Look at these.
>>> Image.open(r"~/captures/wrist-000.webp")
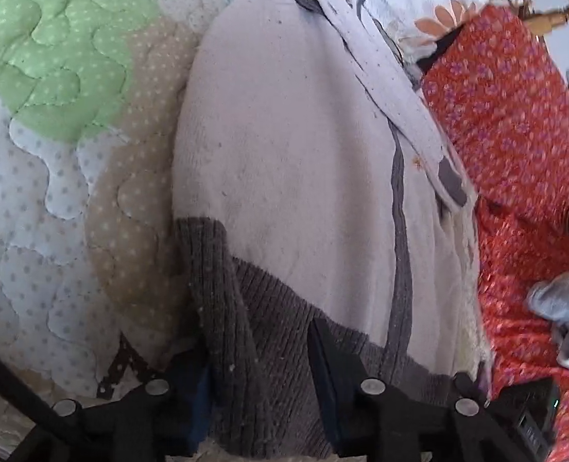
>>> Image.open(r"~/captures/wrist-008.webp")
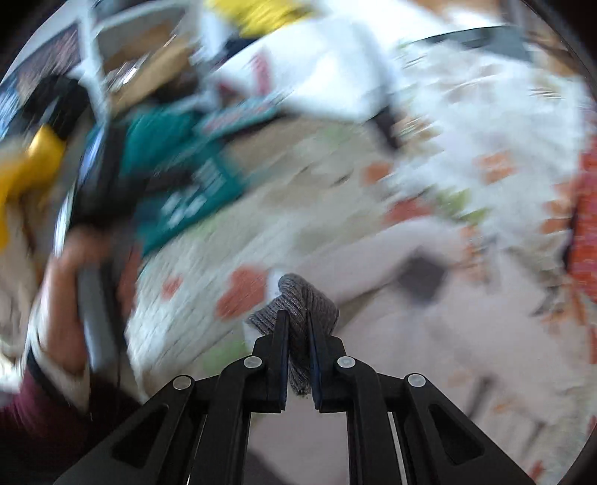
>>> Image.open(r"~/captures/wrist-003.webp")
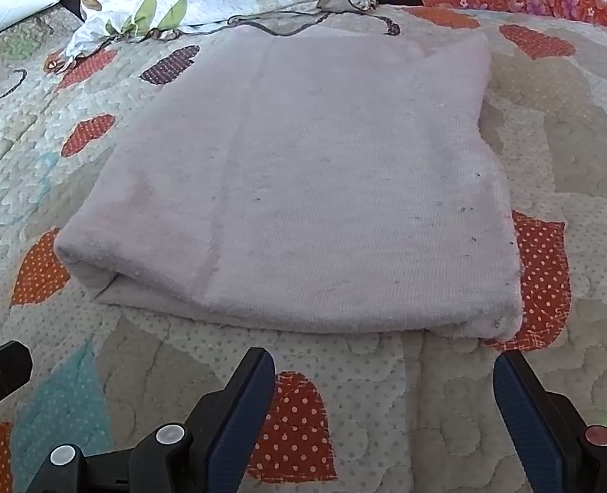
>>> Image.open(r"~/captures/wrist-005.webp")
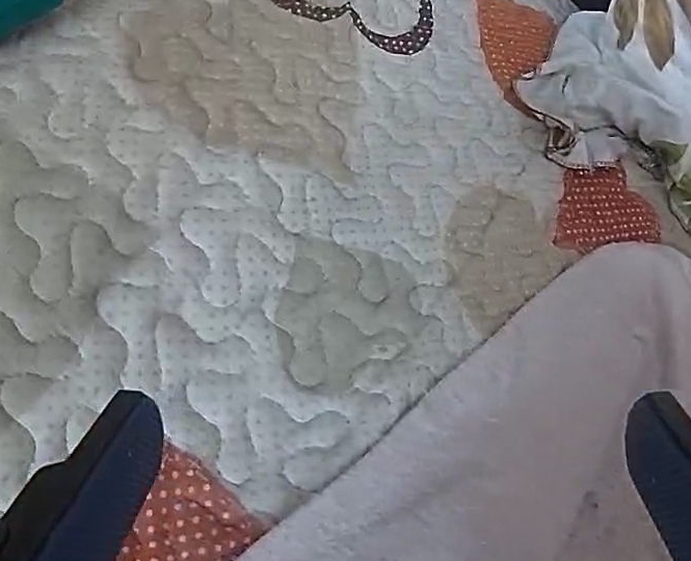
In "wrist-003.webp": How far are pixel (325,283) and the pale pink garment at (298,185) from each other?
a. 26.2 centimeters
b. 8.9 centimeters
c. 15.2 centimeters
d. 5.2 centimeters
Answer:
d.
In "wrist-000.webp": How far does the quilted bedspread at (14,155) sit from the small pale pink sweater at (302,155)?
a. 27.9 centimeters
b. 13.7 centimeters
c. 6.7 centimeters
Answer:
b.
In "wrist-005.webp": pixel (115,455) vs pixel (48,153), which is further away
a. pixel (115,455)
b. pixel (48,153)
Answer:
b.
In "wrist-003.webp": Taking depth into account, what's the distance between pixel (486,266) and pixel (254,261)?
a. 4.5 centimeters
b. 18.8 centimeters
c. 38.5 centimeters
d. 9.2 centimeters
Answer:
d.
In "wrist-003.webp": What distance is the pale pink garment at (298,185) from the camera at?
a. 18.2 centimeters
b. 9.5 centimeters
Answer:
a.
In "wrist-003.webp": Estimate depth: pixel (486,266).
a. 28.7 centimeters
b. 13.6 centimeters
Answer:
b.
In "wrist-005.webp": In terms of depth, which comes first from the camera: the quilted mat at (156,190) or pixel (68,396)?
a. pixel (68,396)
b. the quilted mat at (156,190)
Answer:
a.
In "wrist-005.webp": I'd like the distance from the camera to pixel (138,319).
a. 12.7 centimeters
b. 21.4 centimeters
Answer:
b.
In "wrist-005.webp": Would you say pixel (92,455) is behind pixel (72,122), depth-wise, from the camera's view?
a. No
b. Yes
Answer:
a.
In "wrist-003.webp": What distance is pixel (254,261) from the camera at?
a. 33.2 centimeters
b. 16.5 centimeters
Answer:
b.
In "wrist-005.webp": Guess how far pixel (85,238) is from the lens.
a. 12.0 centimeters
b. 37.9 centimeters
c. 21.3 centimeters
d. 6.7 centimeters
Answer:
c.
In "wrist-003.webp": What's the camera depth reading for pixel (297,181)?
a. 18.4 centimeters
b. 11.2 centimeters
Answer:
a.
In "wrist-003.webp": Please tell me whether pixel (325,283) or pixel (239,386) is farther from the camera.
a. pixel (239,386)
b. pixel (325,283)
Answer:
b.
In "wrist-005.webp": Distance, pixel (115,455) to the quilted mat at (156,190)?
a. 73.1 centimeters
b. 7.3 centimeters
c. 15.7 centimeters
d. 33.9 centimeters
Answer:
c.
